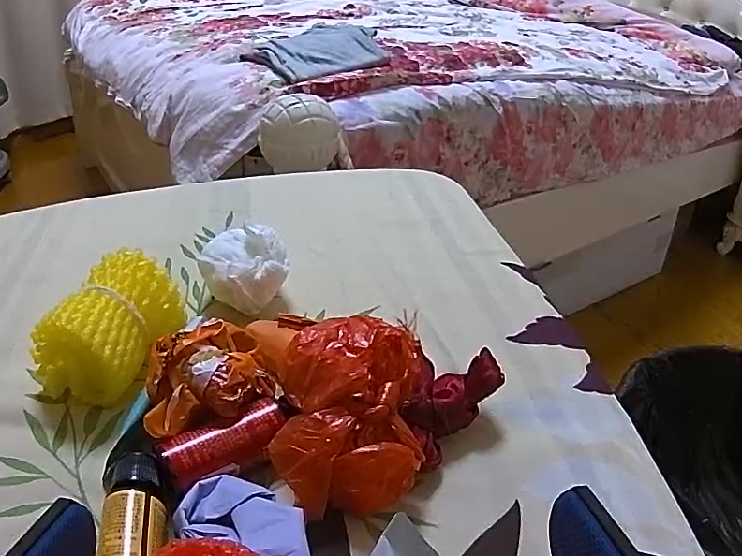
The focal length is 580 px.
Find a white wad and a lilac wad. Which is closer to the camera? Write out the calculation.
White wad: pixel (246, 265), depth ~ 28.7 cm
Lilac wad: pixel (246, 518), depth ~ 18.7 cm
Depths: 18.7 < 28.7
Answer: lilac wad
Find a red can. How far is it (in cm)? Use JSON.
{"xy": [218, 447], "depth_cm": 21.0}
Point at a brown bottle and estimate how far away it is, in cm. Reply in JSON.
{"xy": [126, 546], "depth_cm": 17.5}
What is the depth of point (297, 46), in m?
0.77
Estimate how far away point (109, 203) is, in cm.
42.7
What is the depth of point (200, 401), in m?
0.22
